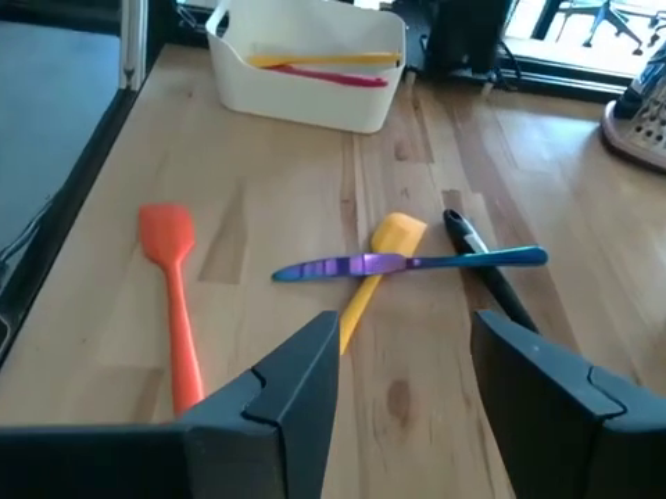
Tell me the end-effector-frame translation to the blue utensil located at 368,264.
11mm left / 81mm down / 236mm forward

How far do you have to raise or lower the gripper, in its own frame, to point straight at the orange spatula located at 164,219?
48mm down

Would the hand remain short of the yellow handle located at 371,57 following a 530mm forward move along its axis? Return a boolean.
false

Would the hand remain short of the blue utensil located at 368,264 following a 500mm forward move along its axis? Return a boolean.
false

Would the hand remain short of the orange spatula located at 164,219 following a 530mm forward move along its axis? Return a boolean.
false

